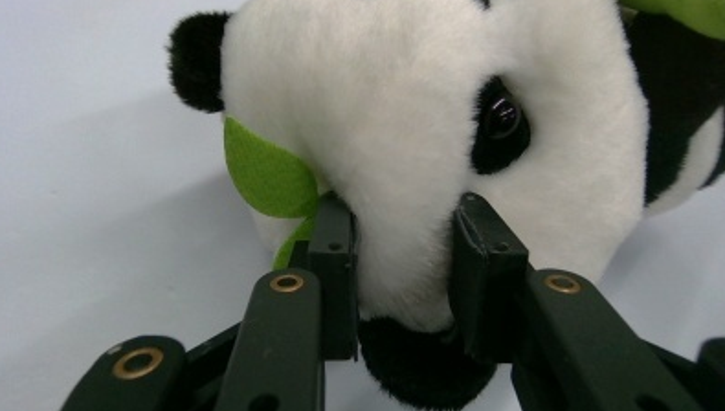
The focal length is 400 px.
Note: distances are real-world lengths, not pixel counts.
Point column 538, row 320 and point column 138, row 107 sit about 18.6 centimeters from each other.
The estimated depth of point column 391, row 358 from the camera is 12.7 centimeters.
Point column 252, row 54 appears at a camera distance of 11.1 centimeters.
